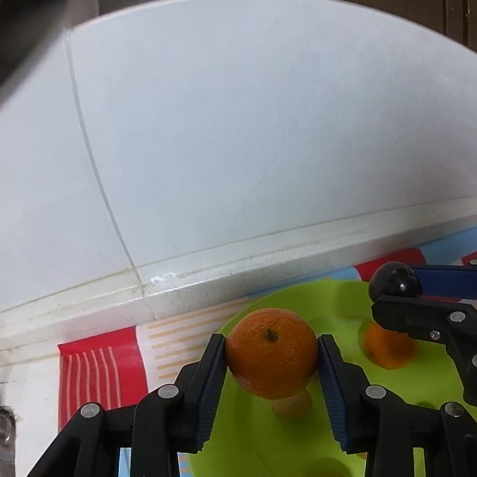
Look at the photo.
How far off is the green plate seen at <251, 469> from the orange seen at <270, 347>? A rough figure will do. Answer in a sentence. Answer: From the orange seen at <270, 347> to the green plate seen at <251, 469> it is 10 centimeters.
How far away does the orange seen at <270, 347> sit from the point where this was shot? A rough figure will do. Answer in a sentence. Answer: From the viewpoint of this photo, the orange seen at <270, 347> is 9 centimeters away.
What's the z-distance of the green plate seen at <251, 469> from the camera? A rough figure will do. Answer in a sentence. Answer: Looking through the camera, the green plate seen at <251, 469> is about 13 centimeters away.
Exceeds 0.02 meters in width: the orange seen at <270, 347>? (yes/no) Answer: yes
